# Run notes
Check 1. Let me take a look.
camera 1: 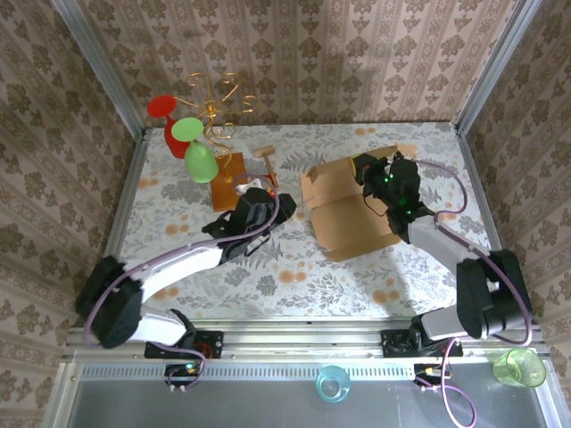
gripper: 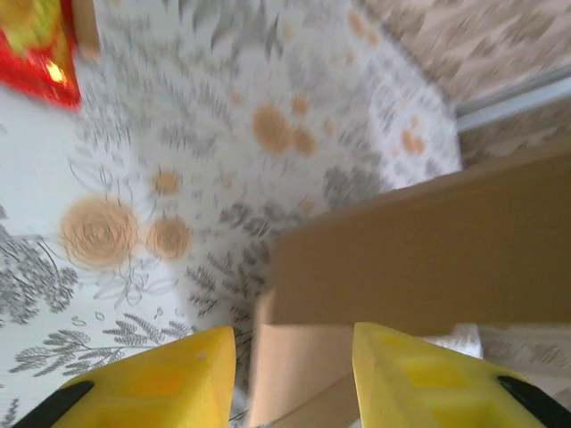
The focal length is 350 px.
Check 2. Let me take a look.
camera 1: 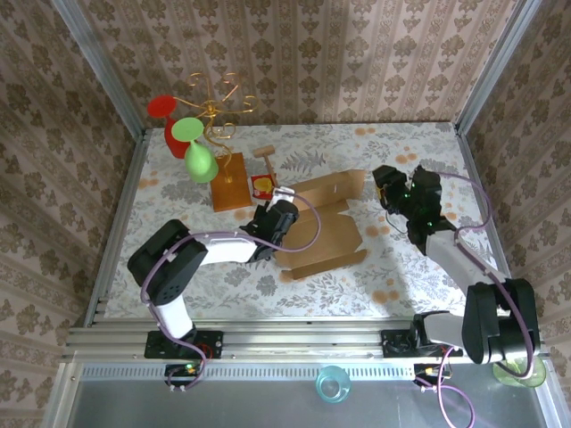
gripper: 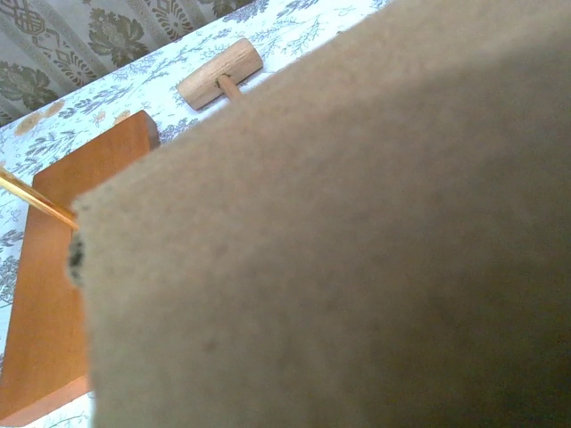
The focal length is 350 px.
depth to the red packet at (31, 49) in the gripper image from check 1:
6.9 inches
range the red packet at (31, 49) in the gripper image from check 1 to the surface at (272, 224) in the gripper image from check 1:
7.6 inches
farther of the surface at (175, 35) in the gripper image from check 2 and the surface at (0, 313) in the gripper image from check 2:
the surface at (175, 35) in the gripper image from check 2
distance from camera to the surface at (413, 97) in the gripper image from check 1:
22.5 inches
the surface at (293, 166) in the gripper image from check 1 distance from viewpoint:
13.0 inches
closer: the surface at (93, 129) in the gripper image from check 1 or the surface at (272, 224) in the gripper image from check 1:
the surface at (93, 129) in the gripper image from check 1
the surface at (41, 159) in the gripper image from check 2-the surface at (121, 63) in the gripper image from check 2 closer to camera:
the surface at (41, 159) in the gripper image from check 2
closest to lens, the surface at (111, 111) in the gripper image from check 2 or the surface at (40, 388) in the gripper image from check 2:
the surface at (40, 388) in the gripper image from check 2
